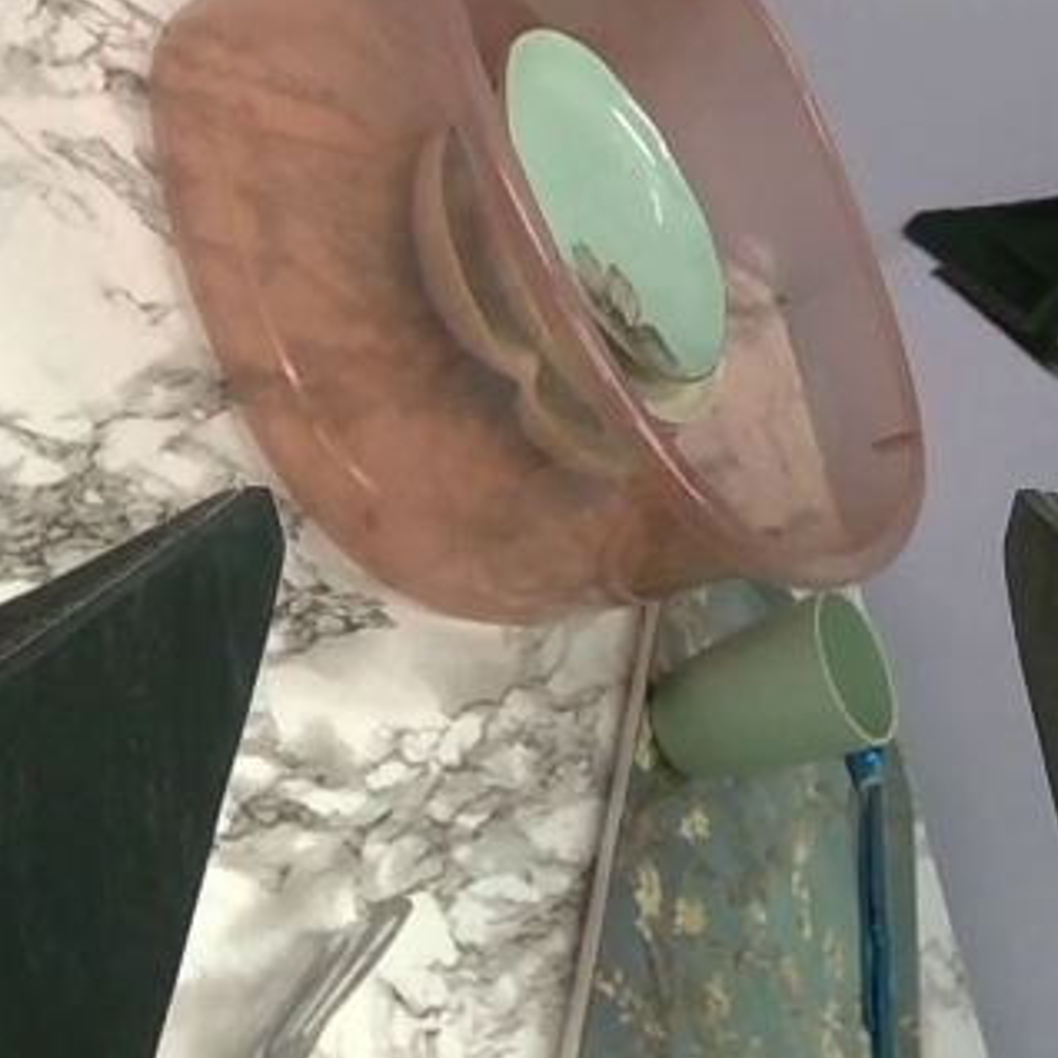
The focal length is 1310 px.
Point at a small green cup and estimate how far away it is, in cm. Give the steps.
Pixel: (793, 690)
Endpoints: (653, 719), (886, 661)
Span in pixels = √((886 - 653)² + (719 - 661)²) = 240 px
Real span ≈ 12.0 cm
Distance = focal length · real span / span in pixels = 1310 · 12.0 / 240 = 65.5 cm
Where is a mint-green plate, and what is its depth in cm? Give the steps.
Pixel: (623, 214)
Endpoints: (526, 33), (708, 374)
Span in pixels = √((708 - 526)² + (374 - 33)²) = 387 px
Real span ≈ 19.8 cm
Distance = focal length · real span / span in pixels = 1310 · 19.8 / 387 = 67.0 cm
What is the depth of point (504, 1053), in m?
0.478
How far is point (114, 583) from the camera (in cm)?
11.1
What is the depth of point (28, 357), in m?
0.411
